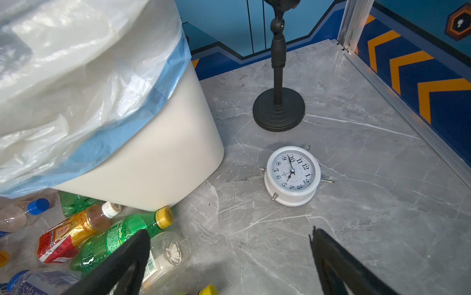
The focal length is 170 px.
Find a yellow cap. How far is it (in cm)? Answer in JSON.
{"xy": [164, 216], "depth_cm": 27.7}
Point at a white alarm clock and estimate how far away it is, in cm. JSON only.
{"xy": [292, 177], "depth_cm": 26.5}
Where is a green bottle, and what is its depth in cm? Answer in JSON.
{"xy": [97, 248], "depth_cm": 26.6}
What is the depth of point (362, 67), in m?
0.390
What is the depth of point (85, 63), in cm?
9.8
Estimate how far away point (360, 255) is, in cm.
22.7
